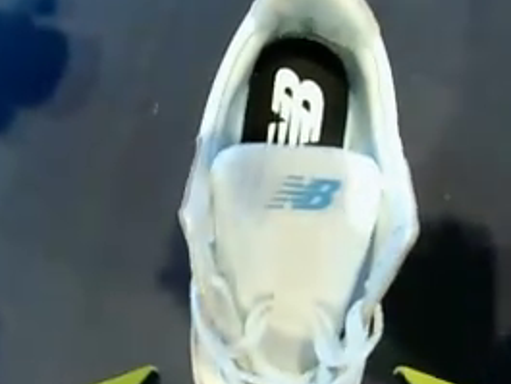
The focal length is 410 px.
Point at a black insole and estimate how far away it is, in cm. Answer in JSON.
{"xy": [295, 87], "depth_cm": 22.0}
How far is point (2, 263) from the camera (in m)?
0.276
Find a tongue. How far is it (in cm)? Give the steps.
Position in the image: (295, 209)
Edge pixels: (291, 330), (297, 147)
Size in the image = √((297 − 291)² + (330 − 147)²) = 183 px
True size ≈ 8.2 cm
Depth = focal length × true size / size in the image = 410 × 8.2 / 183 = 18.4 cm
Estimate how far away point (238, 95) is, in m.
0.188
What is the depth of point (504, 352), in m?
0.255
